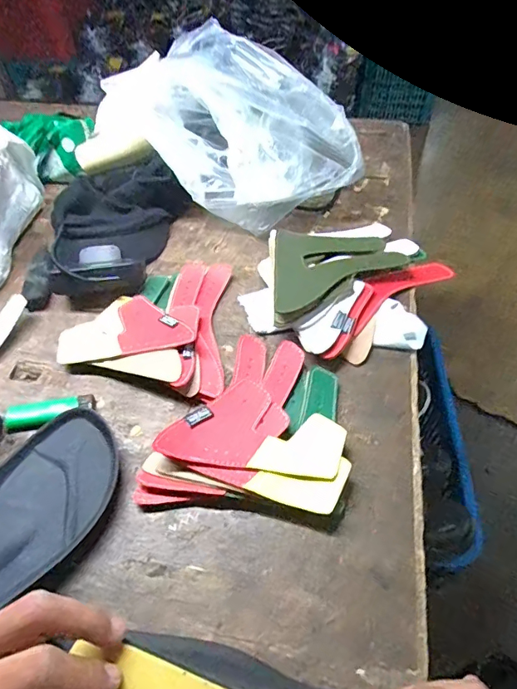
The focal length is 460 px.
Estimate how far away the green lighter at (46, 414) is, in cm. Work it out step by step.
Edges: (2, 421), (96, 405)
Actual size ~ 9.1 cm
Size in pixels = sqrt((96 - 2)**2 + (421 - 405)**2) = 95 px
Distance from the camera = focal length * actual size / size in pixels = 460 * 9.1 / 95 = 44.1 cm
